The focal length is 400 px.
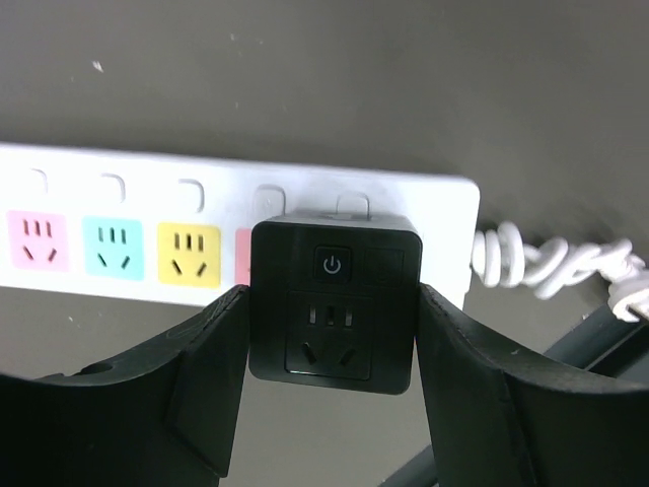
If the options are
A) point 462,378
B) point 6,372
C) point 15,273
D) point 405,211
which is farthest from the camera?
point 6,372

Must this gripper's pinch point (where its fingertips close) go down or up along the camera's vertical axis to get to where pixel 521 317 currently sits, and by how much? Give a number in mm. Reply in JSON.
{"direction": "down", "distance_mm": 23}

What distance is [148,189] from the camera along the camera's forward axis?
0.647 ft

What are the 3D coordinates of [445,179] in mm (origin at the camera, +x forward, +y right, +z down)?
(187, 55, -31)

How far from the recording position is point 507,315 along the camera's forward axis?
9.03 inches

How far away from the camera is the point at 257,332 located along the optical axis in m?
0.14

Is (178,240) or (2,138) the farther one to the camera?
(2,138)

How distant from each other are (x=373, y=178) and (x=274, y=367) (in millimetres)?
98

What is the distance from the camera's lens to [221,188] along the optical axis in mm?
194

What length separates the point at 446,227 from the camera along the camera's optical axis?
0.627 feet

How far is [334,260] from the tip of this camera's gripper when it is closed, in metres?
0.02

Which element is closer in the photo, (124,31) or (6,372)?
(124,31)

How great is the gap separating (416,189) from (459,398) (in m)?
0.12

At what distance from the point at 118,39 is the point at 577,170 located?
0.840ft

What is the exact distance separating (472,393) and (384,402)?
0.585 ft

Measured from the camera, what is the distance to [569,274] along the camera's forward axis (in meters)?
0.19

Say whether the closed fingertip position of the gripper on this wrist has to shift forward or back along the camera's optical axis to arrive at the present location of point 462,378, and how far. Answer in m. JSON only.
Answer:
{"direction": "back", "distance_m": 0.060}

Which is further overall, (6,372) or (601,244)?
(6,372)

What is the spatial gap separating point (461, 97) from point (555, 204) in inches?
3.03

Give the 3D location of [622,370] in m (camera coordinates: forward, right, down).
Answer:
(0.233, 0.174, 0.075)

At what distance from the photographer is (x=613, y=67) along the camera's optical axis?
196mm

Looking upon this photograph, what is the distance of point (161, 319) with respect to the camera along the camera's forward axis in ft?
0.81

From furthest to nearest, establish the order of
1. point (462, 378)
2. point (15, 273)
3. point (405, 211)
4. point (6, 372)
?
point (6, 372)
point (15, 273)
point (405, 211)
point (462, 378)

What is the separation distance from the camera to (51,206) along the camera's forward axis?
0.20 metres

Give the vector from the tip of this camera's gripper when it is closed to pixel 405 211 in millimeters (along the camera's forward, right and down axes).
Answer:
(41, 35, -35)

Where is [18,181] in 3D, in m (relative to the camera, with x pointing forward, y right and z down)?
(0.201, -0.160, -0.032)

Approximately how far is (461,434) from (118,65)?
0.780 ft
